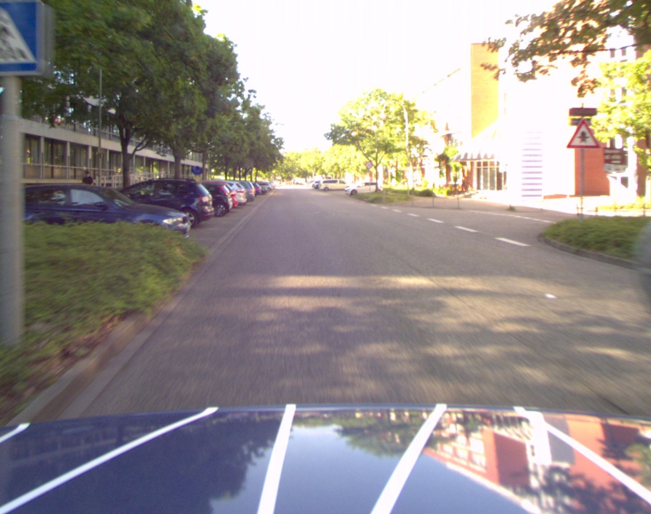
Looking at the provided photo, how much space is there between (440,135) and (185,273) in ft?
161

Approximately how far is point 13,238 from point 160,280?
3.07 m

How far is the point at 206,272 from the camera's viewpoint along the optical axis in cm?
836

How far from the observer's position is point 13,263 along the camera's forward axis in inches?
217

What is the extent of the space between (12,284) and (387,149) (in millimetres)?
36061

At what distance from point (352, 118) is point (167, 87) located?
88.8 feet

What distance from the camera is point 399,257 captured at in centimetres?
970

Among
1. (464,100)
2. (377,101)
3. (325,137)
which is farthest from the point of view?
(464,100)

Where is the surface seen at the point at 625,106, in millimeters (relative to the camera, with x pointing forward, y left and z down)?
(27793, -18452, -9404)

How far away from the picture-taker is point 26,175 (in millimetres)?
28459

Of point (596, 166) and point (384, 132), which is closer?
point (596, 166)

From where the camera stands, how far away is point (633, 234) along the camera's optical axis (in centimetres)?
971

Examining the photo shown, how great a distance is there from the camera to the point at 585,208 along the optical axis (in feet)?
93.3

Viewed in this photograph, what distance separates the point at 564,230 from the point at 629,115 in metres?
17.9

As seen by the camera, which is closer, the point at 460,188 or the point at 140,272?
the point at 140,272

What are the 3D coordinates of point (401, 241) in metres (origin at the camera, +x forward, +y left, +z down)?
(12.43, -2.04, -0.48)

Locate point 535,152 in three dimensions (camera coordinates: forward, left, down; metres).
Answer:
(32.35, -14.99, -7.59)

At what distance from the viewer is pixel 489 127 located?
43.6 m

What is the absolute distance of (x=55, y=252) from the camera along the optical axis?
5.93m

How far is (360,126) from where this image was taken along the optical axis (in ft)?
124

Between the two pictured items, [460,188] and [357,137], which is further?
[460,188]

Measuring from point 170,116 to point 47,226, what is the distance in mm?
8795

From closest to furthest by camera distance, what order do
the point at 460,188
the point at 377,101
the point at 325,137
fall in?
the point at 377,101 → the point at 325,137 → the point at 460,188
